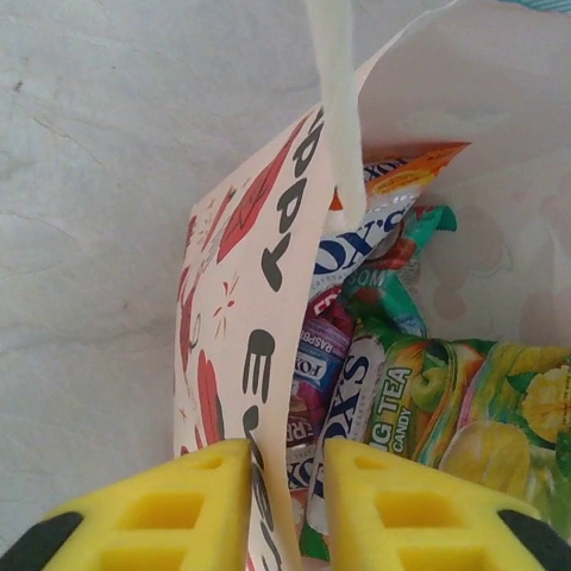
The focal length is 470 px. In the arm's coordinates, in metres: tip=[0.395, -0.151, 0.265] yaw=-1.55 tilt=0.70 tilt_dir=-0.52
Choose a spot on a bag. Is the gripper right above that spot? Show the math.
Bag: at (538, 195)
Spot straight below the gripper: (143, 384)
Error right in the image ≈ 0.150 m
Error up in the image ≈ 0.092 m
Image right, in the arm's axes = (cos(yaw), sin(yaw)) = (cos(-1.55), sin(-1.55)) = (0.021, -1.000)
Image up, in the arm's axes = (-sin(yaw), cos(yaw)) = (1.000, 0.021)
Move = error right * image right + error up * image up = 0.150 * (0.021, -1.000) + 0.092 * (1.000, 0.021) = (0.095, -0.148) m
Goal = tip + move = (0.395, -0.151) + (0.095, -0.148) = (0.490, -0.299) m
Length of the move = sqrt(0.095^2 + (-0.148)^2) = 0.176 m
Lined up (within 0.02 m)? 0.176 >= 0.02, so no
